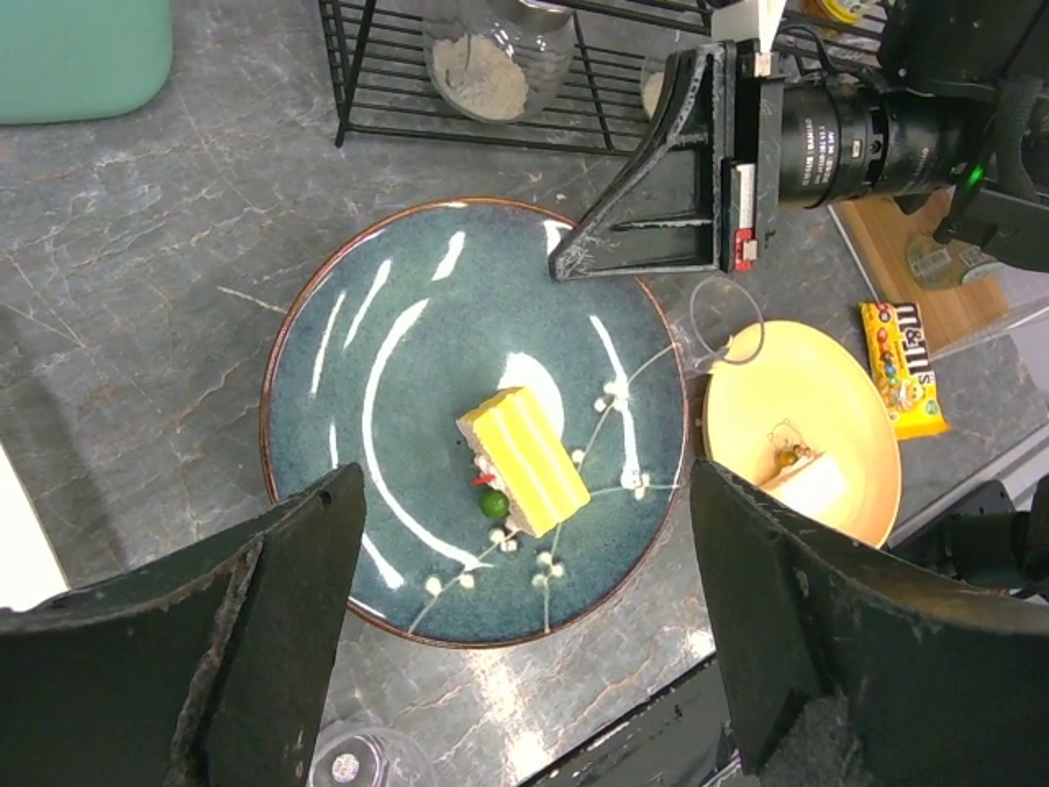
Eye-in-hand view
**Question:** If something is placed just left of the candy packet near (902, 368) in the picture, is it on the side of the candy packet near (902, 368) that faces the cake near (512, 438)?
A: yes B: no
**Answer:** A

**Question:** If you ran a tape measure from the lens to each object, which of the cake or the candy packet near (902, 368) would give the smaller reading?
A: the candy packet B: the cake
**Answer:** B

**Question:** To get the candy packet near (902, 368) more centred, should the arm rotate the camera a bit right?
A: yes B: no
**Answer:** A

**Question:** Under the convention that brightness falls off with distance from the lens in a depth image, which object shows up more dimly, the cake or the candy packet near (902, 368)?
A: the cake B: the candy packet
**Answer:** B

